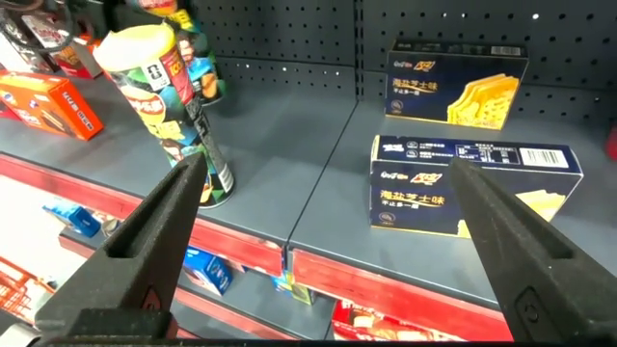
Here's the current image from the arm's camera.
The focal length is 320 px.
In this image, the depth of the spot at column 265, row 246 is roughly 36 cm.
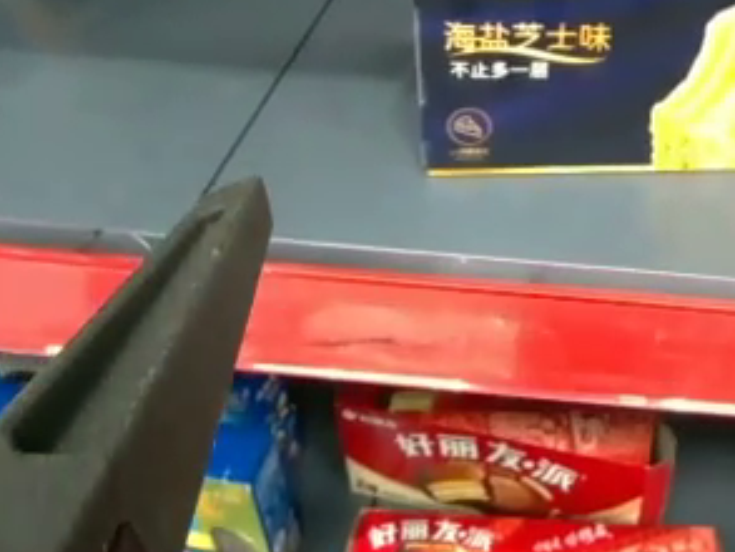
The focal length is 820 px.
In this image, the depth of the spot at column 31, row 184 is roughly 35 cm.
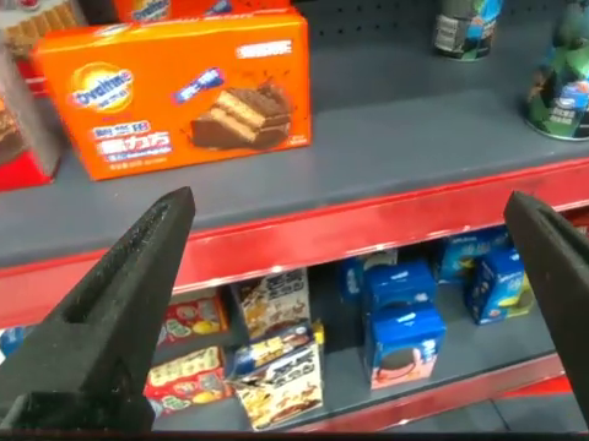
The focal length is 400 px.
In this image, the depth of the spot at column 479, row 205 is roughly 31 cm.
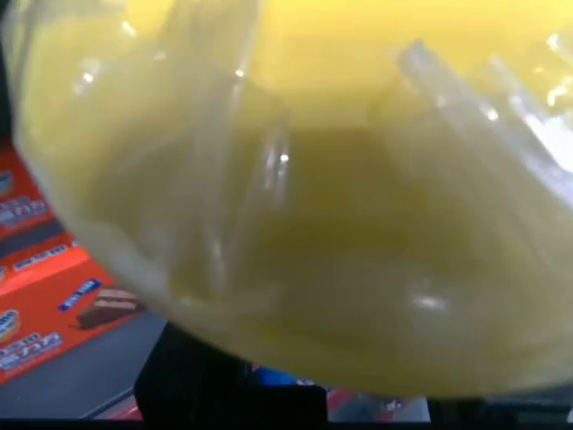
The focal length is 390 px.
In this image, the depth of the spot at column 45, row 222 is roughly 47 cm.
